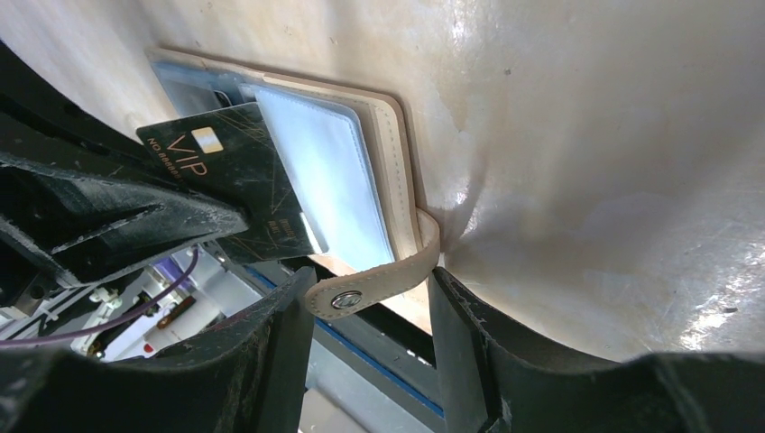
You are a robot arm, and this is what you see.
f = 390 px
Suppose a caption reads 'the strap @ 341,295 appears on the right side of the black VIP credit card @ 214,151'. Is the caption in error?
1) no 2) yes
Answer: 1) no
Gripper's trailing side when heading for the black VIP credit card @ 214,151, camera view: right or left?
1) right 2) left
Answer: 1) right
